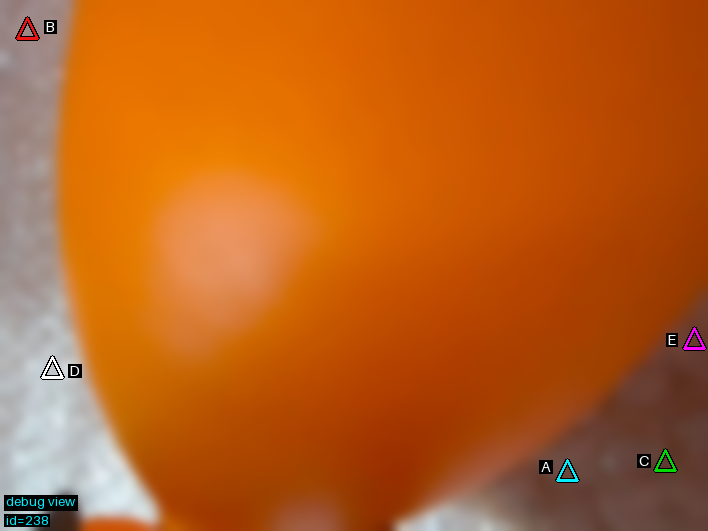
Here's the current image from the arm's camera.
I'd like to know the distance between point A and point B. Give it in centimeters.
Estimated: 18.3 cm.
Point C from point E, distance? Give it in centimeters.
Just about 2.1 cm.
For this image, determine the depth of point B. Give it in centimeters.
It's 13.2 cm away.
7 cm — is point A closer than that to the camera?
no
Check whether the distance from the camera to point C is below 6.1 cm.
no
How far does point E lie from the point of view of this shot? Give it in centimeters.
10.1 cm from the camera.
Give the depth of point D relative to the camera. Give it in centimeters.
The depth is 15.2 cm.
